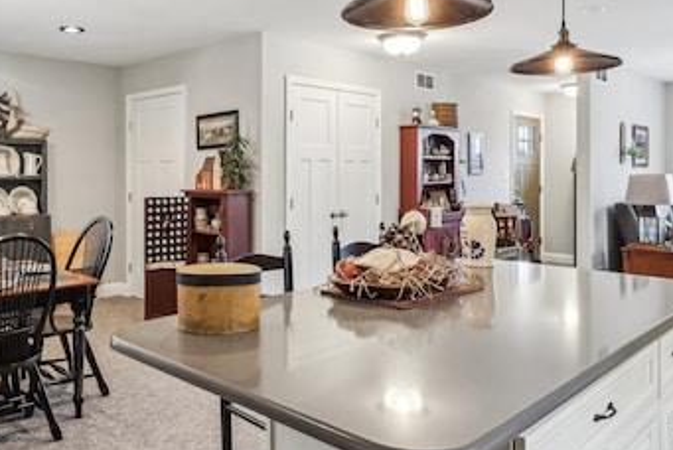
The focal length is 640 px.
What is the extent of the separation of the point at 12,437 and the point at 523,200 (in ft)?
24.5

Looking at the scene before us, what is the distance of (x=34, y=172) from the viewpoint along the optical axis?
5665 millimetres

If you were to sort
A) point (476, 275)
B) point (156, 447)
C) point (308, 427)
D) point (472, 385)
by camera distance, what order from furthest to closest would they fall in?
1. point (156, 447)
2. point (476, 275)
3. point (472, 385)
4. point (308, 427)

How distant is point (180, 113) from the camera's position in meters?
5.86

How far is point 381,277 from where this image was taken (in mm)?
2000

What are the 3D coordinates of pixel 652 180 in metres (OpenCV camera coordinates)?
(2.79, -0.43, 6.26)

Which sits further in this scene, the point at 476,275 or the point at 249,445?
the point at 249,445

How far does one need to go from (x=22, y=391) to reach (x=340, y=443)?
10.1ft

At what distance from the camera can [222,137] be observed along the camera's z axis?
5.42 m

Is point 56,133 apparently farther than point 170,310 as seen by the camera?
Yes

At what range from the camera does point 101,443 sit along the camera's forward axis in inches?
119

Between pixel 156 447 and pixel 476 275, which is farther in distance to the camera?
pixel 156 447

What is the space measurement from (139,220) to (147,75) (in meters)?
1.49

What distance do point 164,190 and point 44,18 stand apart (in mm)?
2149

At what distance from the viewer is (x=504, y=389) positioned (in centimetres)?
126

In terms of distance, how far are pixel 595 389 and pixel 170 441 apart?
7.11 feet

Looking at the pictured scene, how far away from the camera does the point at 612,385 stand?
1.63 m

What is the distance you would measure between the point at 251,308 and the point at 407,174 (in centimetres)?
514

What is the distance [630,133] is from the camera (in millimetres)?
7744

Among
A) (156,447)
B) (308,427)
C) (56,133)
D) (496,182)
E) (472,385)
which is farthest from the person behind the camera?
(496,182)

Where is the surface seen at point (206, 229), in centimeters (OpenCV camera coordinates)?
(-109, 4, 523)

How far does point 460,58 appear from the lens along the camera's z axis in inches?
255

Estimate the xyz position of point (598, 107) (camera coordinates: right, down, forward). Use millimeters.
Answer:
(2644, -1231, 6991)
